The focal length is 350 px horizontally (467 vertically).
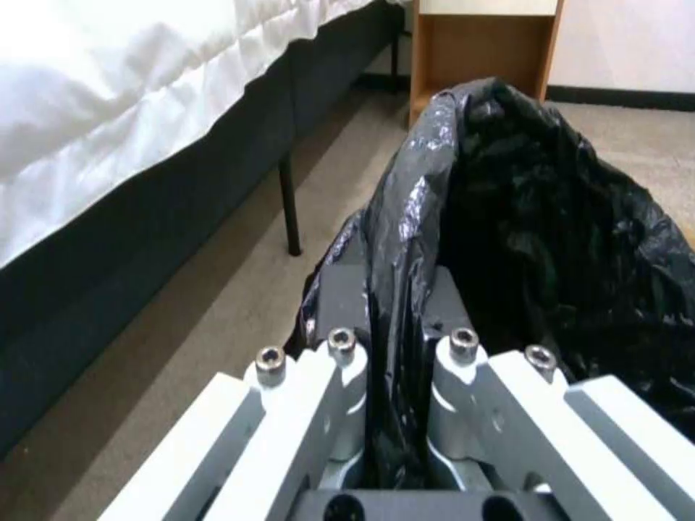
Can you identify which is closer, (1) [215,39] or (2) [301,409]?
(2) [301,409]

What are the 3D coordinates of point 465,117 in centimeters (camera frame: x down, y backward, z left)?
(-4.4, -14.5, -4.9)

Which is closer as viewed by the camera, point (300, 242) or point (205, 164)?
point (205, 164)

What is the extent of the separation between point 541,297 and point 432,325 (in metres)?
0.146

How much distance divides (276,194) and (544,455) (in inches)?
36.52

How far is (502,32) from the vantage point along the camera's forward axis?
1.249 m

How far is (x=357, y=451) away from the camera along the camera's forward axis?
0.305 ft

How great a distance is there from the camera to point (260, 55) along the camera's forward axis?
0.403 metres

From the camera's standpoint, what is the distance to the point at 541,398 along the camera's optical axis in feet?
0.228

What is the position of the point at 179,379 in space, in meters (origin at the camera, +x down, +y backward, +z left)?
(0.142, -0.557, 0.263)

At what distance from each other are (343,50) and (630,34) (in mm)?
1063

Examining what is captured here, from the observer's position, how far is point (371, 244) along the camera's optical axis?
12.3cm

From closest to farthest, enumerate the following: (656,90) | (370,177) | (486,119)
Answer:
(486,119) < (370,177) < (656,90)

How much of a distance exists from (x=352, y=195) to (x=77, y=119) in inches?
28.83

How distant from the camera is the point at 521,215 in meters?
0.193

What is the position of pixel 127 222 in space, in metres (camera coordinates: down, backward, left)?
(-0.026, -0.325, 0.202)

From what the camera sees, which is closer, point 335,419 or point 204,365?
point 335,419

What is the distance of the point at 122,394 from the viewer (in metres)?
0.540

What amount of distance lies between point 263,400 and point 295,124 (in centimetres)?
60.1

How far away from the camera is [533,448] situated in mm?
66

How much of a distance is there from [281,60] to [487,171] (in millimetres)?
465

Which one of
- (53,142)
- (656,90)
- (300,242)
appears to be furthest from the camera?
(656,90)

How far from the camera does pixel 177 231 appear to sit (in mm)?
395
